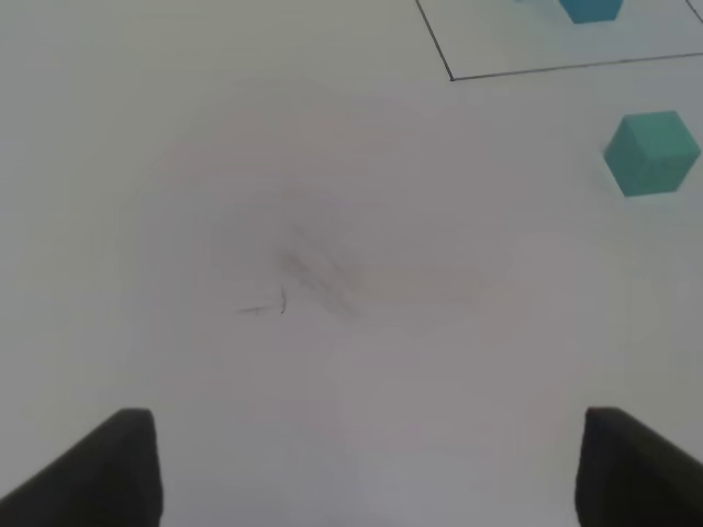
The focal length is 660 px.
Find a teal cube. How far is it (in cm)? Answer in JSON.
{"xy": [653, 153], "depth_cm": 47.1}
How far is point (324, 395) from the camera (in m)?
0.388
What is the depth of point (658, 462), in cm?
9.8
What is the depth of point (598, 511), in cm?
11.5
